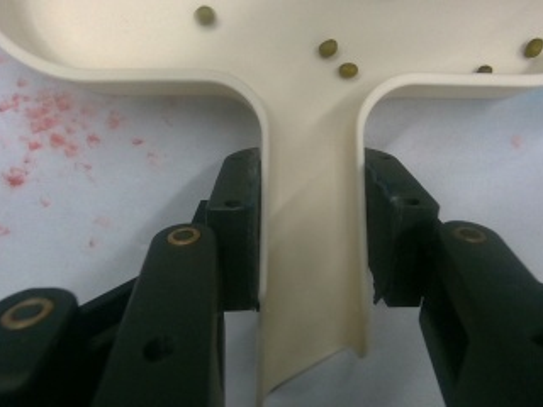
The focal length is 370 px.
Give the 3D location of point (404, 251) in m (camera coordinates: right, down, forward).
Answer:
(0.026, 0.009, 0.070)

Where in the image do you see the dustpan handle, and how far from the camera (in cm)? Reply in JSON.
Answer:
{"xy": [313, 255], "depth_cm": 9.8}

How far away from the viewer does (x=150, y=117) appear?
0.112 m

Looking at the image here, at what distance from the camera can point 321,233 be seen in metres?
0.098

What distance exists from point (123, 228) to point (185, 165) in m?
0.026

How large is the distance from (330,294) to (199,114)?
0.212 feet

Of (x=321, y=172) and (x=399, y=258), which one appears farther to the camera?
(x=321, y=172)

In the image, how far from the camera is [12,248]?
4.41 inches

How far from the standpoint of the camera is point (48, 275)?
112mm

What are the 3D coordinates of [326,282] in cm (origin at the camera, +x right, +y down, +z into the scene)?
(1.5, 2.1, 9.7)

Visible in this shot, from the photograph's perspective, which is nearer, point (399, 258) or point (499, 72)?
point (399, 258)

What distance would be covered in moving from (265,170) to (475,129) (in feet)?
0.227

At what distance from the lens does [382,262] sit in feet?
0.250

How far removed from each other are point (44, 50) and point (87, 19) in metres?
0.014

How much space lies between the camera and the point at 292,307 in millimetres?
97

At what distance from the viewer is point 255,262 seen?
0.071m

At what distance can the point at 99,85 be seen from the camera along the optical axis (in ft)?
0.306
